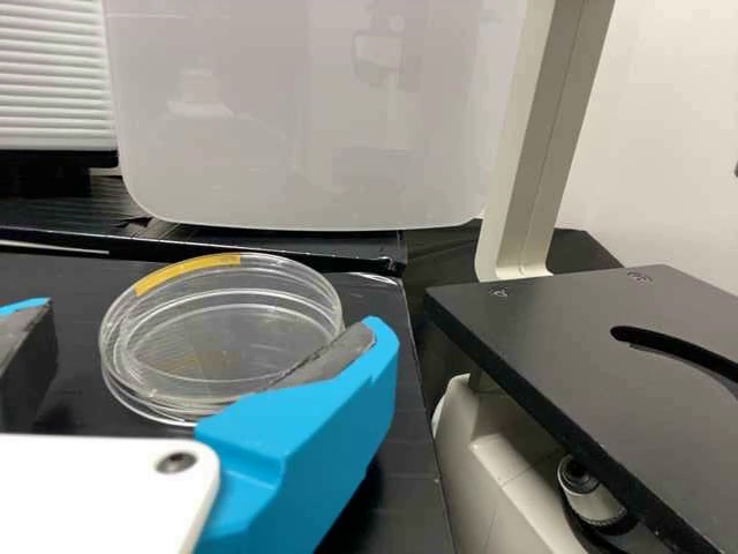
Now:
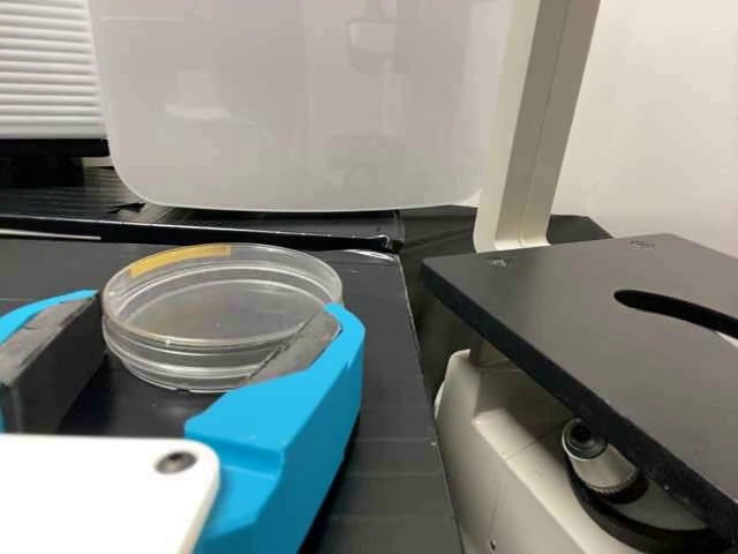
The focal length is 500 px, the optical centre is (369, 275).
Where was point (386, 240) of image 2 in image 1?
[389, 262]
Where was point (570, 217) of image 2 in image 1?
[568, 230]
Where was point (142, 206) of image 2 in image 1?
[149, 220]
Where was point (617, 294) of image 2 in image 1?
[613, 330]
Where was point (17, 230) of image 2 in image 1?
[26, 242]
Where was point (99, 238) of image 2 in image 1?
[107, 253]
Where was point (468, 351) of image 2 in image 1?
[468, 376]
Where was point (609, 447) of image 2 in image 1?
[601, 486]
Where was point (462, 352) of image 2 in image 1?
[462, 377]
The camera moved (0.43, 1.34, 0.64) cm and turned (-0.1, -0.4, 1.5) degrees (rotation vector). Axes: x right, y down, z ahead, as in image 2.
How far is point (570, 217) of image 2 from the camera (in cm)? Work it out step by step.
Match in image 1: (568, 230)
Lens distortion: small
Corrected for the turn = (568, 230) rotated by (0.1, 0.4, -1.5) degrees = (571, 224)
Disparity in y = 224 - 217 = 7 px, too small to triangulate
Estimated depth ≈ 105.0 cm
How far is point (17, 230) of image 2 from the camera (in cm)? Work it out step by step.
Match in image 1: (26, 242)
Lens distortion: small
Corrected for the turn = (26, 242) rotated by (0.1, 0.4, -1.5) degrees = (30, 250)
Disparity in y = 250 - 230 = 20 px
Pixels from centre = 250 - 275 = -25 px
Depth = (focal length * move down - pixels from centre * move ahead) / disparity = (500 * 1.34 - (-25) * 0.64) / 20 = (670 - (-16)) / 20 = 686 / 20 = 34.3 cm
